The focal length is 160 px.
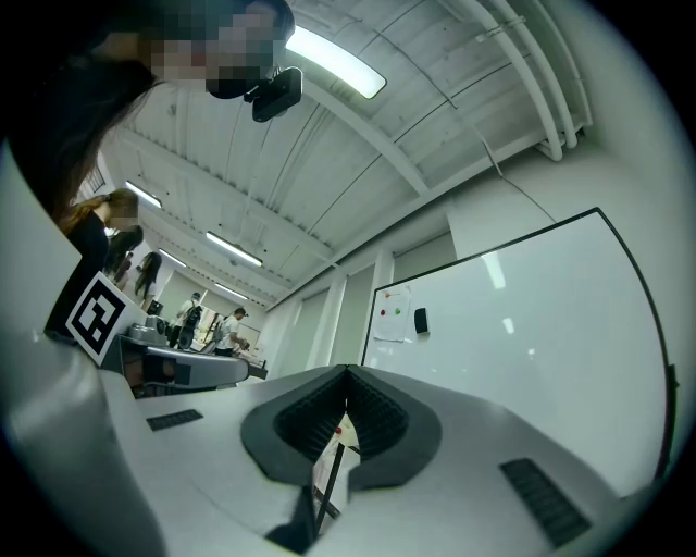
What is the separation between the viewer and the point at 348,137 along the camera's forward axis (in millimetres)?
1216

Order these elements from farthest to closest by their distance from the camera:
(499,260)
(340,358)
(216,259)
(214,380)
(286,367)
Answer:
(216,259) > (286,367) > (340,358) > (499,260) > (214,380)

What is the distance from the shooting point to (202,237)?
300.3 cm

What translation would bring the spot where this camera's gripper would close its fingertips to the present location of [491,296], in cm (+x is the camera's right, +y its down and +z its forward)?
(52.6, -0.3, 38.0)

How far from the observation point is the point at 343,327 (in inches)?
82.17

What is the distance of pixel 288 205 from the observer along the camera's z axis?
80.61 inches

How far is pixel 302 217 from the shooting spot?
86.27 inches

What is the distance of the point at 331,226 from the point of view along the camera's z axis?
224.6 centimetres

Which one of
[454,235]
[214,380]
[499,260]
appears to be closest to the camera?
[214,380]

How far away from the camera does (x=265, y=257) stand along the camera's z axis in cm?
330.4

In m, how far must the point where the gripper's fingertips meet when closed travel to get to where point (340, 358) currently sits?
1.916

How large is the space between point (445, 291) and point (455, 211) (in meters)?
0.987

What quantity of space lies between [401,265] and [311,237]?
146.5 cm

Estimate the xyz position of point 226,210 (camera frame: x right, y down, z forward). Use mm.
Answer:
(-2055, -1223, 2277)

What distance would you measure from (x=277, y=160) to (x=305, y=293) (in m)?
2.785

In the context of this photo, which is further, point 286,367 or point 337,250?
point 286,367

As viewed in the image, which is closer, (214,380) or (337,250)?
(214,380)

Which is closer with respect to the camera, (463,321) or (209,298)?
(463,321)

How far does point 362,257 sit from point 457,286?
1633 millimetres

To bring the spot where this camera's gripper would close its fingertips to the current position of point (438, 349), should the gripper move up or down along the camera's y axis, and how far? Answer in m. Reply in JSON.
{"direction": "down", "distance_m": 0.204}

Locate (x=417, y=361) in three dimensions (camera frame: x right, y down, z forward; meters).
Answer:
(0.281, 0.323, 0.605)

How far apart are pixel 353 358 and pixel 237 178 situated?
2701 mm

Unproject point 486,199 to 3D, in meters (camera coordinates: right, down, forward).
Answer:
(1.094, -0.658, 0.988)

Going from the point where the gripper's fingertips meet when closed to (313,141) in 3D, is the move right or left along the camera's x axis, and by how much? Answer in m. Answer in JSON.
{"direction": "left", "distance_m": 0.327}

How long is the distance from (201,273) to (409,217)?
21.786ft

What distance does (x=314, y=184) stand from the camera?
1716mm

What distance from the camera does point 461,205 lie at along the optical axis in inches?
46.81
